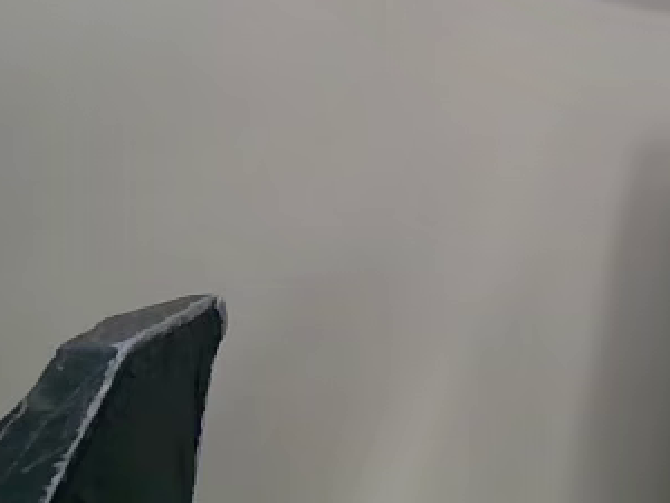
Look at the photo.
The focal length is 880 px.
- point 470,318 distance from lens: 8.5 in
- camera depth of point 648,492: 7.1 in
- depth of point 581,280: 8.9 in
- point 112,323 depth: 3.6 in
- sensor-to-point 68,378 distance: 3.0 in
